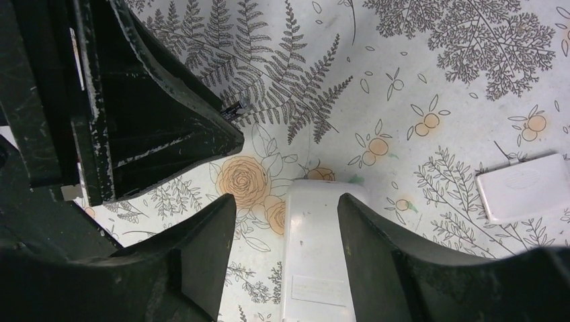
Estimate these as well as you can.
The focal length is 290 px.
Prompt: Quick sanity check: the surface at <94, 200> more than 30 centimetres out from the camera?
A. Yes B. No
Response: B

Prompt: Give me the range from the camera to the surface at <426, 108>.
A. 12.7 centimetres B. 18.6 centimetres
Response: B

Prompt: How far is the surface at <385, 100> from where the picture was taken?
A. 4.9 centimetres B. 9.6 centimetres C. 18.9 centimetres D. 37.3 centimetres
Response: C

